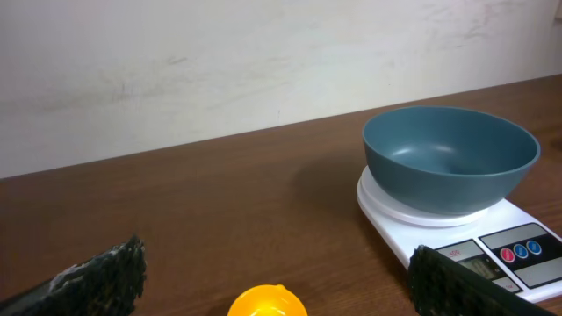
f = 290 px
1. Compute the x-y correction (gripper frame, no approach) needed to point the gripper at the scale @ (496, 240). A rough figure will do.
8 inches right / 5 inches down.
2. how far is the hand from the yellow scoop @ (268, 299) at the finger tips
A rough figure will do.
7 inches.
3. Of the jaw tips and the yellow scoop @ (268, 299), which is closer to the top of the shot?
The jaw tips.
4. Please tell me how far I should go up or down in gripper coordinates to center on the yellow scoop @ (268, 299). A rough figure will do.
6 inches down.
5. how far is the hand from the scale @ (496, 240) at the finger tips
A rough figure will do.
11 inches.
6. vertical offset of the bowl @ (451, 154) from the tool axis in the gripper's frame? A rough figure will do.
3 inches down.
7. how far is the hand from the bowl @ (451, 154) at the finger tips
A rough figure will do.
14 inches.
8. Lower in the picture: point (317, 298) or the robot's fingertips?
Point (317, 298).
